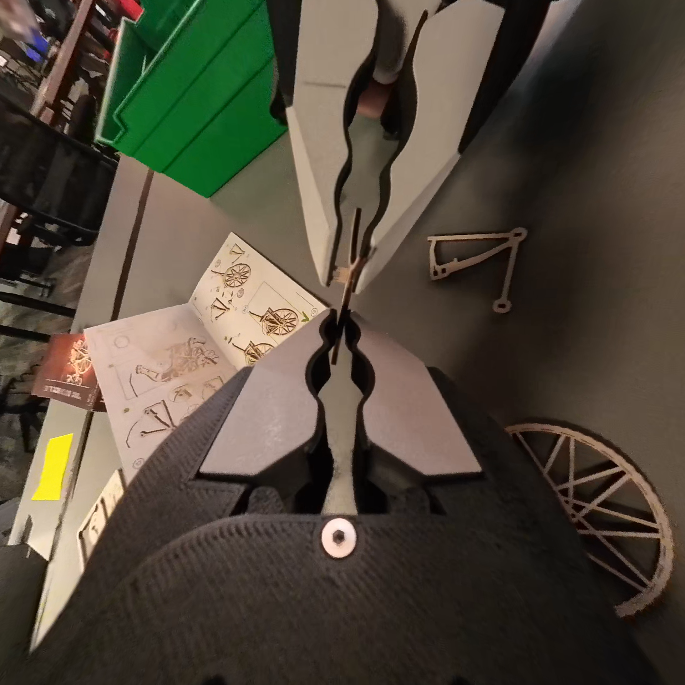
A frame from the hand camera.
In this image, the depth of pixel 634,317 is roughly 0.116 metres.
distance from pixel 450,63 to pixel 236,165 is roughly 0.270 metres
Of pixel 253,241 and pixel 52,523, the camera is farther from pixel 52,523.
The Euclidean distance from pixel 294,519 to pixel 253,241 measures 0.262 metres.
